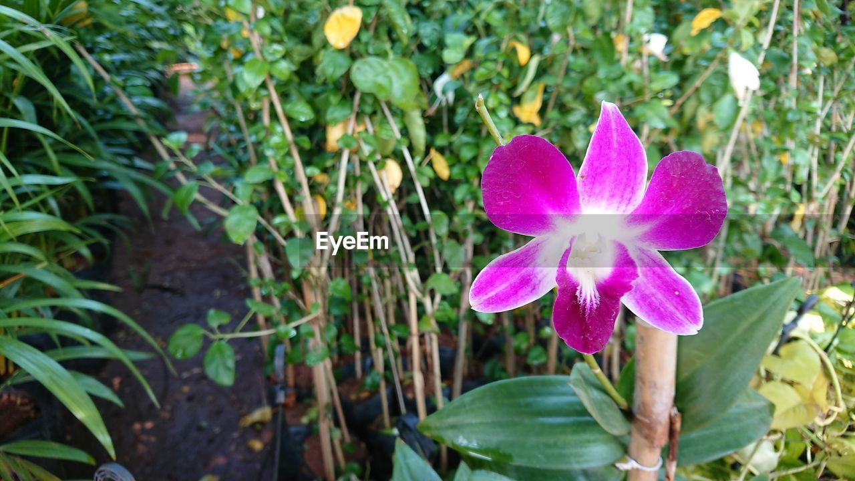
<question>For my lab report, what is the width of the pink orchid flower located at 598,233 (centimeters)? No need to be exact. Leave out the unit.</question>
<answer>6</answer>
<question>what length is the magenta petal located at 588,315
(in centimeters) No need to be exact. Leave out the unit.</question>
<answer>3</answer>
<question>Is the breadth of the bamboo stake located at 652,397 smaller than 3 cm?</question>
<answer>yes</answer>
